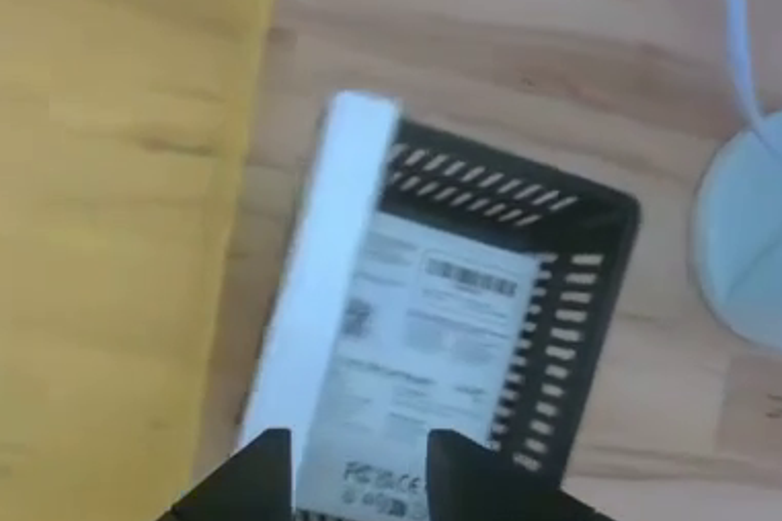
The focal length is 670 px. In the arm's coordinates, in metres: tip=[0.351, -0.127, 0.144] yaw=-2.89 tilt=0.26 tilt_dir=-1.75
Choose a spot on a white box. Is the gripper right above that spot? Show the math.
White box: pixel (409, 386)
Spot straight below the gripper: (318, 386)
Offset right in the picture: about 0.046 m
Offset up in the picture: about -0.018 m
Picture right, in the arm's axes = (cos(yaw), sin(yaw)) = (cos(-2.89), sin(-2.89)) = (-0.969, -0.249)
Picture up, in the arm's axes = (-sin(yaw), cos(yaw)) = (0.249, -0.969)
Move = offset right * picture right + offset up * picture up = 0.046 * (-0.969, -0.249) + (-0.018) * (0.249, -0.969) = (-0.049, 0.006) m
New position = tip + move = (0.351, -0.127) + (-0.049, 0.006) = (0.302, -0.121) m
Length of the move = sqrt((-0.049)^2 + 0.006^2) = 0.049 m
Lined up (within 0.02 m)? 0.049 >= 0.02, so no
